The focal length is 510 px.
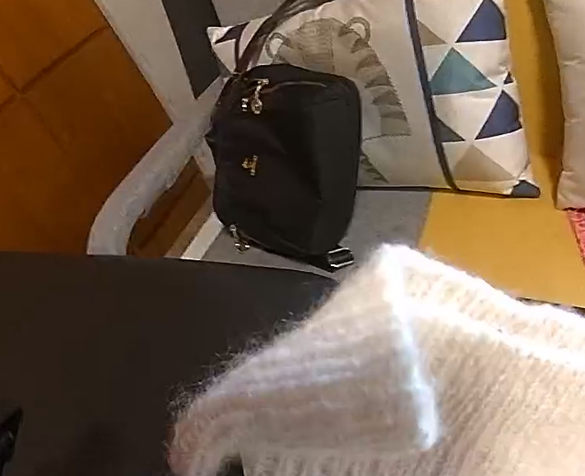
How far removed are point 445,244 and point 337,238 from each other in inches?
6.02

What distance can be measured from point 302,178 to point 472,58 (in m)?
0.287

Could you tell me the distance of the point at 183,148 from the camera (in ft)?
2.729

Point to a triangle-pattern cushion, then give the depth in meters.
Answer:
(437, 81), 0.642 meters

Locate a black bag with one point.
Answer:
(289, 163)

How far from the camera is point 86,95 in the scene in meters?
1.223

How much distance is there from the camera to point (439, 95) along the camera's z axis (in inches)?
25.56

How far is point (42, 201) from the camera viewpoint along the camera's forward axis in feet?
3.617

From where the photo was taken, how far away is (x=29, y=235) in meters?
1.066

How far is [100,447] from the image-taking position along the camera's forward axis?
337 millimetres

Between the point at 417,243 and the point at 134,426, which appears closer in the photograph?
the point at 134,426

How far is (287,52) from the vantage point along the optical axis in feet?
2.475

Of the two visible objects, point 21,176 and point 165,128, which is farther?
point 165,128

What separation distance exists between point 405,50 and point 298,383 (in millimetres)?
622

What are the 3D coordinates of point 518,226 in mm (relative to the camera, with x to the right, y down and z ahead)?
(312, -26, 652)

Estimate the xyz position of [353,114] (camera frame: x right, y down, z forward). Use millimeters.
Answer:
(87, -169, 684)

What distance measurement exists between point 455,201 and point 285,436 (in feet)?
2.211

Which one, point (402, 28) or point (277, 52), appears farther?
point (277, 52)

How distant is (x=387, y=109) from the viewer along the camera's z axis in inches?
27.49
